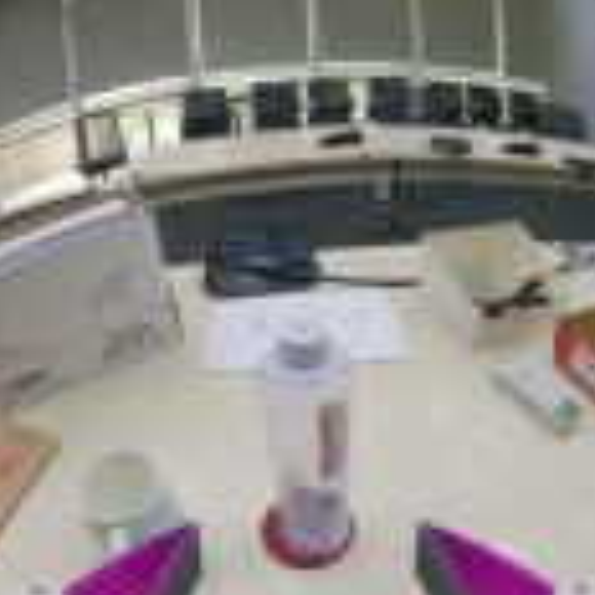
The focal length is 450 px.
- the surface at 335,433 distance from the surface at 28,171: 5.4 metres
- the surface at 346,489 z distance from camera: 0.3 metres
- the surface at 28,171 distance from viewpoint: 4.4 metres
